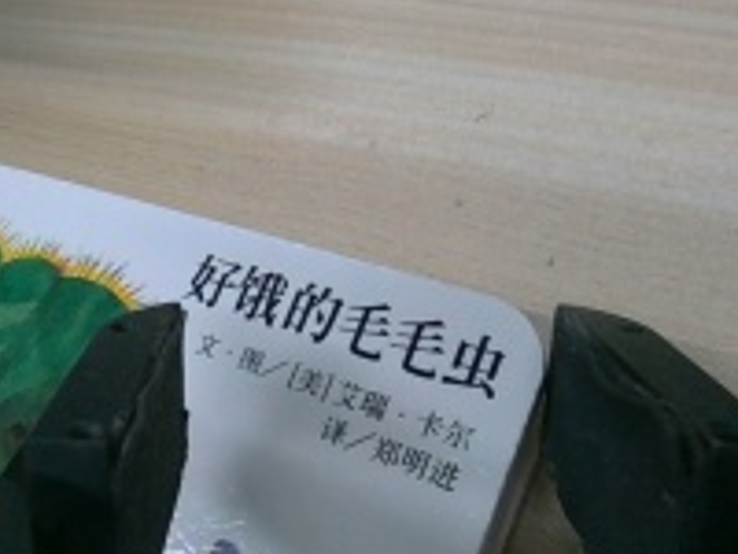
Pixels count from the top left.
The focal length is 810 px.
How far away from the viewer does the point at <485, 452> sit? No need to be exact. About 9 centimeters from the camera.
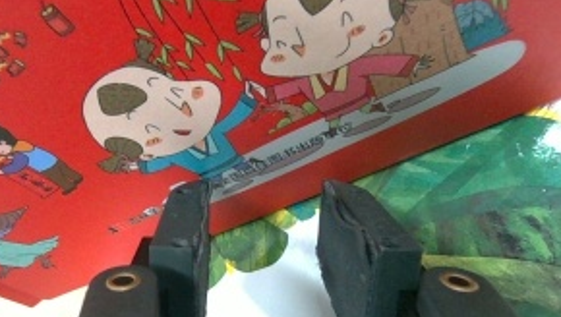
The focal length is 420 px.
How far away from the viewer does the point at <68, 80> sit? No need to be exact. About 7 centimeters from the camera.
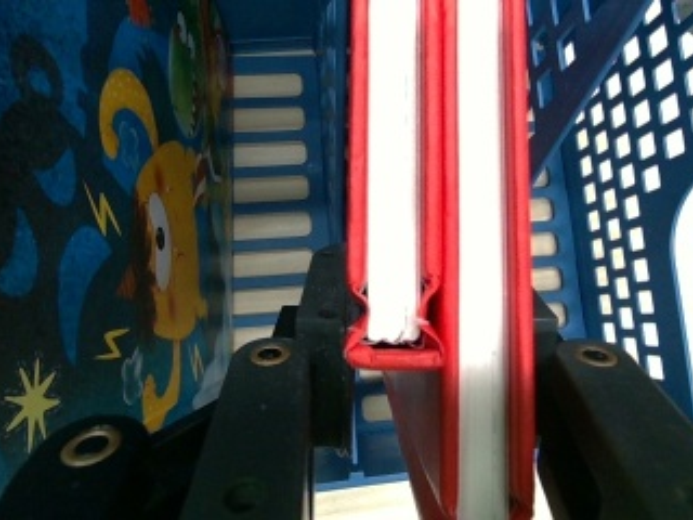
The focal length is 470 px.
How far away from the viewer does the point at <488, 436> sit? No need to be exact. About 7 centimeters from the camera.
